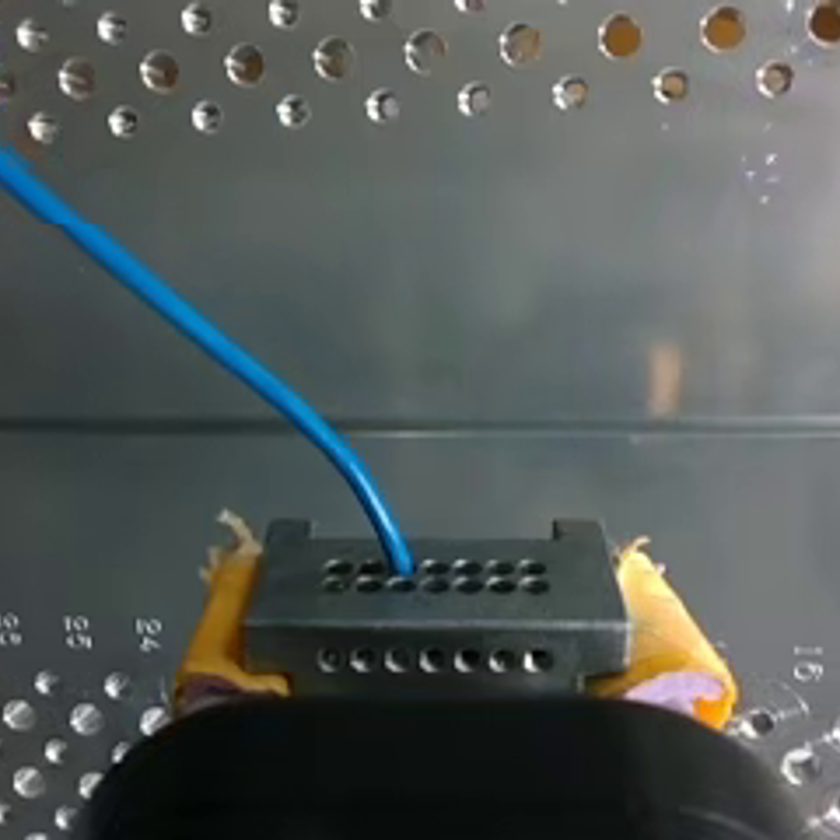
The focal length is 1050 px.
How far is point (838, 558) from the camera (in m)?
0.230
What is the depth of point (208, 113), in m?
0.235
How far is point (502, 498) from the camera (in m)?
0.242
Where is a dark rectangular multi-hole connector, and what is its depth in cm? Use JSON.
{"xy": [502, 621], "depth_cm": 11.2}
